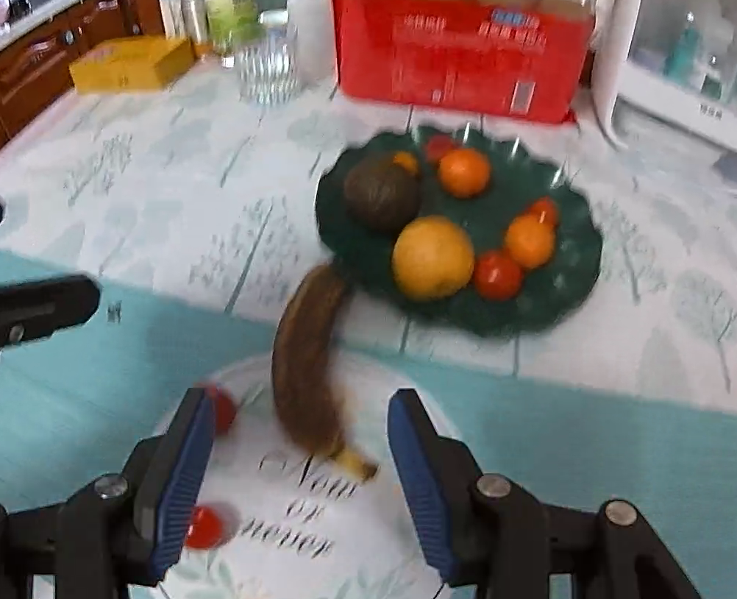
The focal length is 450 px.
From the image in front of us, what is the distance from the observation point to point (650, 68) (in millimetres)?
374

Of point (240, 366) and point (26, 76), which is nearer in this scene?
point (240, 366)

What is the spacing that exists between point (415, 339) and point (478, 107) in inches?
12.57

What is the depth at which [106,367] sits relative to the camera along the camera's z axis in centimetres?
27.9

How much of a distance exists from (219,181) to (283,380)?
23.9 cm

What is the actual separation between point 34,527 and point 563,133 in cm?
57.4

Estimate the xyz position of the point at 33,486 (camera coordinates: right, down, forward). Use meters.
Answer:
(-0.216, 0.130, 0.218)

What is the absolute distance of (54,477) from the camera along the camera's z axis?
8.85 inches

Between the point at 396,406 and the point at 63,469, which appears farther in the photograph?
the point at 63,469

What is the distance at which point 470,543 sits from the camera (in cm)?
7.2

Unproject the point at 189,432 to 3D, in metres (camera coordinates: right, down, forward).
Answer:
(-0.041, 0.031, 0.095)

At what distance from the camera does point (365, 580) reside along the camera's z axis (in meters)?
0.212

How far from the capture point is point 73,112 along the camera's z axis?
50.7cm

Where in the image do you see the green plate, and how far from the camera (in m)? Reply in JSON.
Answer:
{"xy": [577, 283], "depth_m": 0.313}

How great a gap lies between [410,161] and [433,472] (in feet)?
1.087

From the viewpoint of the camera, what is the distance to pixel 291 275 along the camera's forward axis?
33.7cm

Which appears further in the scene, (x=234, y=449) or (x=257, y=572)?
(x=234, y=449)

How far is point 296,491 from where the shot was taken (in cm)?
24.1
